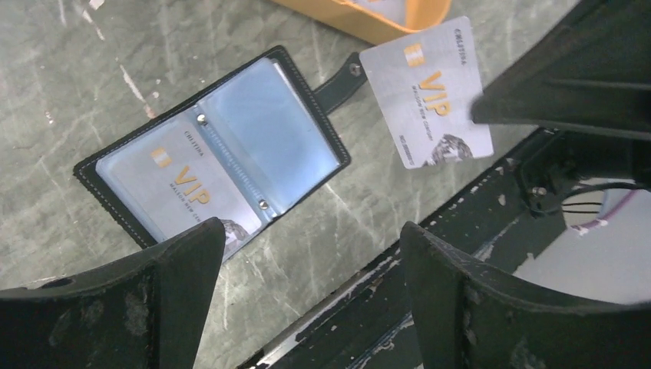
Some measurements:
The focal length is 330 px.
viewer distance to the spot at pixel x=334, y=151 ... 0.261 m
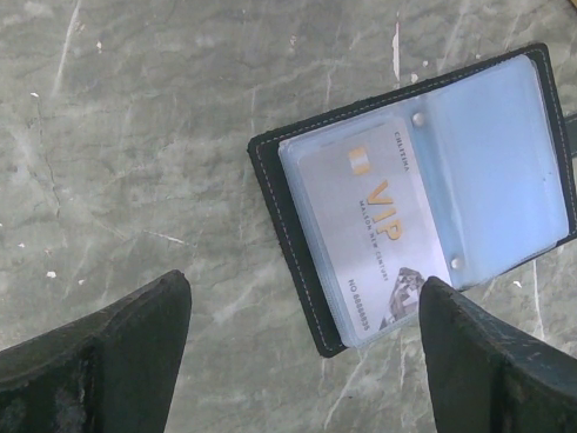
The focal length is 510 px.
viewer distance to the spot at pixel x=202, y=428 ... 0.227 m
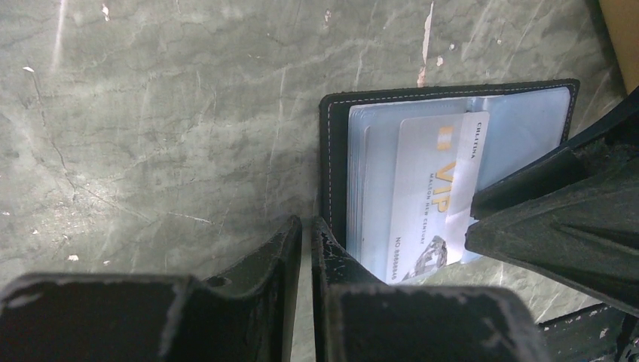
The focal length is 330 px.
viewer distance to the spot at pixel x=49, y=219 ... 0.117 m
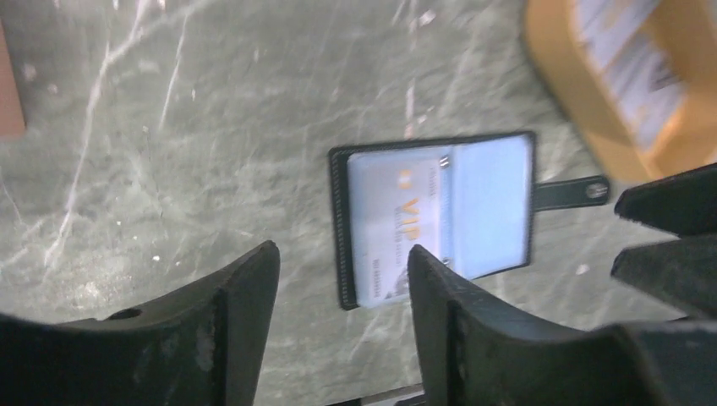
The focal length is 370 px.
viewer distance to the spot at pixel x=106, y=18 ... 0.169 m
